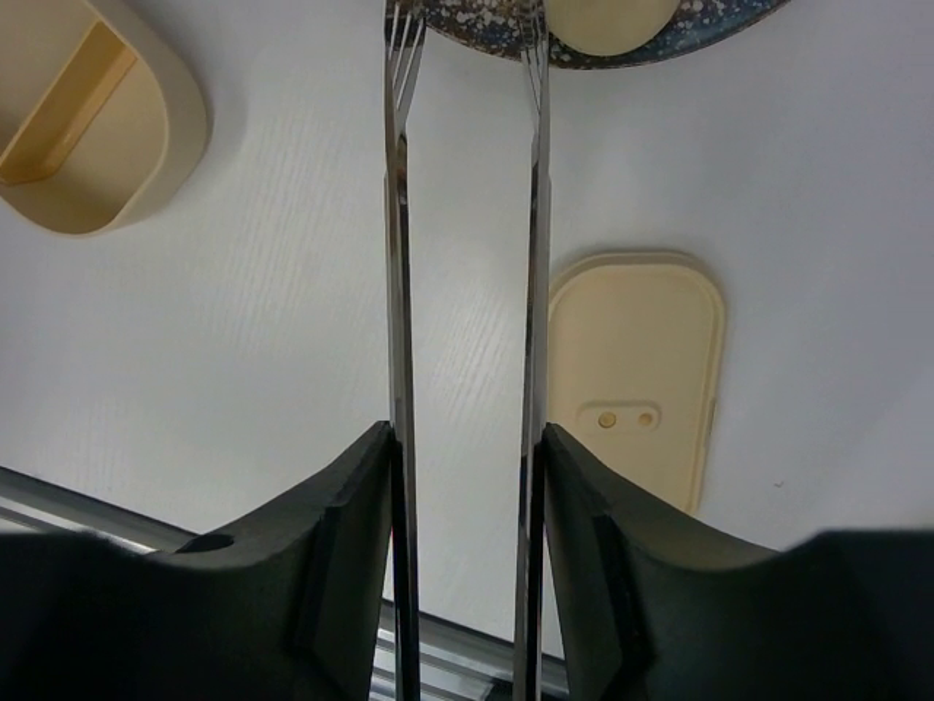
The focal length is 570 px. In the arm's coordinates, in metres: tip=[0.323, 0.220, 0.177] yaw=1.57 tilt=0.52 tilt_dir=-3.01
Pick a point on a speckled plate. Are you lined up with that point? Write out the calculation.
Speckled plate: at (485, 25)
Spot straight below the gripper: (492, 282)
Offset right in the picture ≈ -0.003 m
Offset up in the picture ≈ 0.118 m
Picture right, in the arm's axes = (cos(yaw), sin(yaw)) = (cos(1.57), sin(1.57)) = (0.001, 1.000)
Picture up, in the arm's axes = (-sin(yaw), cos(yaw)) = (-1.000, 0.001)
Move = offset right × picture right + offset up × picture up = -0.003 × (0.001, 1.000) + 0.118 × (-1.000, 0.001) = (-0.118, -0.003) m
Target = tip + move = (0.323, 0.220) + (-0.118, -0.003) = (0.205, 0.217) m
Length of the move = √((-0.118)² + (-0.003)²) = 0.118 m
Lined up (within 0.02 m)? 0.118 ≥ 0.02, so no
